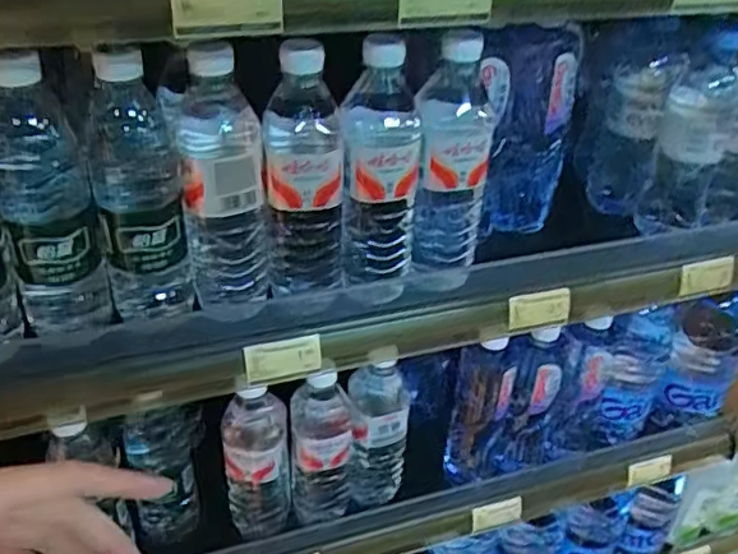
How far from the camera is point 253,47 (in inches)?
18.75

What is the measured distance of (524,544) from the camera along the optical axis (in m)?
1.015

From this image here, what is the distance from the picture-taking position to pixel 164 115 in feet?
1.849

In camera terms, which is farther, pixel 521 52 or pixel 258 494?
pixel 258 494

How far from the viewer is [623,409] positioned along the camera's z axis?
90.2 cm

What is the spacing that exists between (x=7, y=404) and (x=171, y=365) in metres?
0.126

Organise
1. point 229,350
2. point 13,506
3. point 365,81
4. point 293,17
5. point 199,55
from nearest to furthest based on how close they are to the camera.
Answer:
point 13,506 < point 293,17 < point 199,55 < point 365,81 < point 229,350

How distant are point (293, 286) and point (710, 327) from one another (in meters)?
0.567

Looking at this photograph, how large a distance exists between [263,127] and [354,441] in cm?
36.1

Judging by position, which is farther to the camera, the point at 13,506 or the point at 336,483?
the point at 336,483

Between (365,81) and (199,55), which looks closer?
(199,55)

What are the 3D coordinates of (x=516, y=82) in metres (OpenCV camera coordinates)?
(0.133, -0.175, 0.644)

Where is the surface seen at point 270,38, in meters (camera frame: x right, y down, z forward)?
(-0.064, -0.155, 0.466)

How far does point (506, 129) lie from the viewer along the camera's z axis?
0.670m

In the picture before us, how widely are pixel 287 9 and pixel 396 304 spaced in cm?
29.3

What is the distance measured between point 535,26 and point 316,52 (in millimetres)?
217

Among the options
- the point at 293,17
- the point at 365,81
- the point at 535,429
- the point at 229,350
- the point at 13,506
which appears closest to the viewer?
the point at 13,506

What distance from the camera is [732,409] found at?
942 millimetres

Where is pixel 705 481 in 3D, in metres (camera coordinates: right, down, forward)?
(0.504, 0.307, 1.072)

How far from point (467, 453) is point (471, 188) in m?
0.369

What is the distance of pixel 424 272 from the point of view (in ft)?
2.119

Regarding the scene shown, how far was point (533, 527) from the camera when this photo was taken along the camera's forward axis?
99.6cm

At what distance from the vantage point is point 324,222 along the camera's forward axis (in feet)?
1.923
